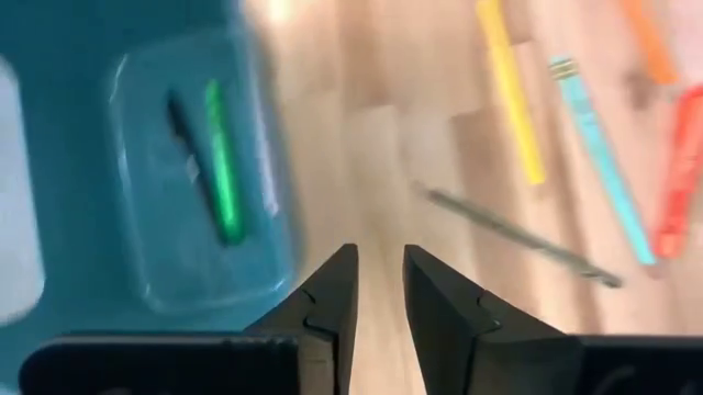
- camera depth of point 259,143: 11.8 inches
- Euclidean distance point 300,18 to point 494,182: 8.5 inches
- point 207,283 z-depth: 11.7 inches
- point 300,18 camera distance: 12.1 inches
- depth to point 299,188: 11.8 inches
